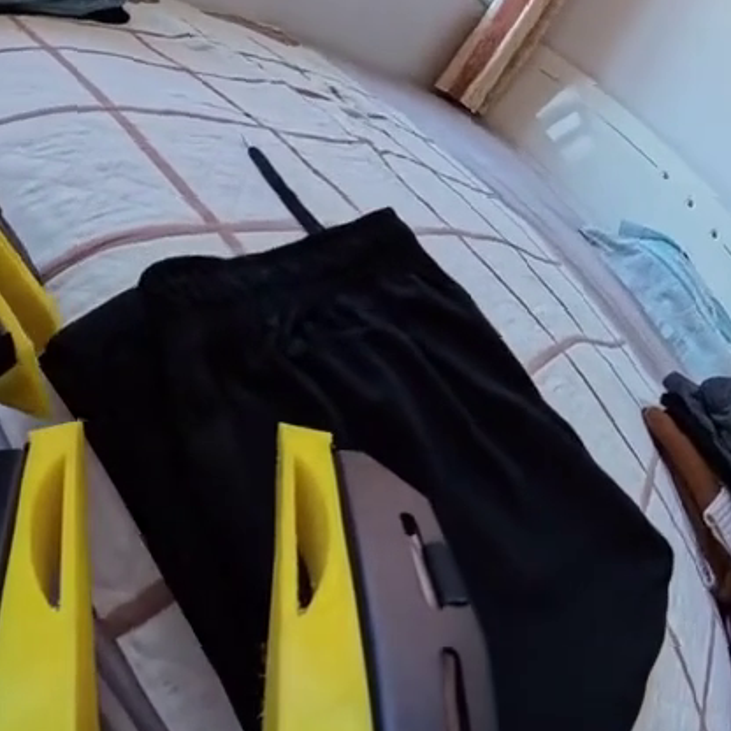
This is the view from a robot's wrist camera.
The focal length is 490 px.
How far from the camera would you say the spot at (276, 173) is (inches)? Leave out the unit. 20.0
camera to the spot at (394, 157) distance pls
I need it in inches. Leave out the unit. 34.7
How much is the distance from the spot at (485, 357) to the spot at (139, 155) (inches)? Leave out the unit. 13.1
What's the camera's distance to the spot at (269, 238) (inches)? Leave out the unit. 15.5
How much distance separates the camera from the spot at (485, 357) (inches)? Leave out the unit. 15.8
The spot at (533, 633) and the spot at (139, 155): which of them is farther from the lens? spot at (139, 155)
